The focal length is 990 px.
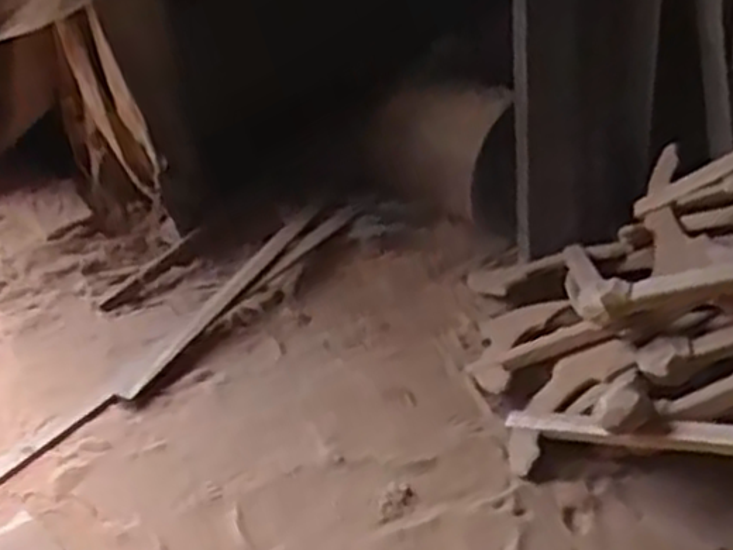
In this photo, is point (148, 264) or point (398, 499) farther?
point (148, 264)

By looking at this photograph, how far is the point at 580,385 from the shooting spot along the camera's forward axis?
128.2cm

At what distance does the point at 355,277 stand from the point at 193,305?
0.30 meters

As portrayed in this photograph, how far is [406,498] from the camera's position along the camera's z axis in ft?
3.80

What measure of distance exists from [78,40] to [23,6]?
9.5cm

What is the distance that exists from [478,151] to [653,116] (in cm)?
25.8

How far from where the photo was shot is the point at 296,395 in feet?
4.27

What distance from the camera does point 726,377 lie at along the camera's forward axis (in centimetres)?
116.3

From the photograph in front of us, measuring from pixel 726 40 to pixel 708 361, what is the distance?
55.5cm

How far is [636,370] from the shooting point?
47.60 inches

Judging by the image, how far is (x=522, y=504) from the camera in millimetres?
1175

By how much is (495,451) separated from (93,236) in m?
0.72

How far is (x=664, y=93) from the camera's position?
157.7 centimetres

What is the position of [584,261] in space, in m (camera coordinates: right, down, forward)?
(0.324, -0.014, 1.565)

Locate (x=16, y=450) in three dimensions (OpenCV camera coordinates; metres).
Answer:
(-0.426, 0.211, 1.145)

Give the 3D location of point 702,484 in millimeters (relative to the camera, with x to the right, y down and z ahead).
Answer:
(409, 261, 1247)

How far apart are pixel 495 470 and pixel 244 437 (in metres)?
0.31

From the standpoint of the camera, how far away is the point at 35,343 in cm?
134.9

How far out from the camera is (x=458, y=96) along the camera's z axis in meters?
1.61
